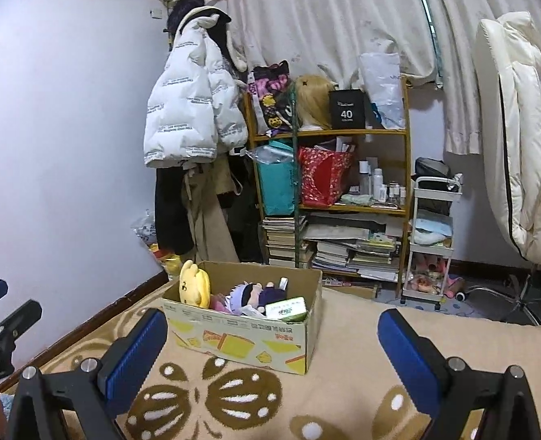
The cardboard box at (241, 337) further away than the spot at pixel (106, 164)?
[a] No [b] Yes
[a] No
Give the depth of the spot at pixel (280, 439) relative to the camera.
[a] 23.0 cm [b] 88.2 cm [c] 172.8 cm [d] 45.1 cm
[a] 23.0 cm
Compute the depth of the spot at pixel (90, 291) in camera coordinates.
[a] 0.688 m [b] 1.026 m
[b] 1.026 m
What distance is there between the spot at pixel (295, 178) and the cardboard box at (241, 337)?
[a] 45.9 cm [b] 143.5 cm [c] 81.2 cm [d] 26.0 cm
[c] 81.2 cm
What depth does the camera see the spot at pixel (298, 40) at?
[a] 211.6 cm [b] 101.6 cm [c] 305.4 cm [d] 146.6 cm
[b] 101.6 cm
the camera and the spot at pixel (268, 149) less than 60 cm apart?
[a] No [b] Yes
[a] No
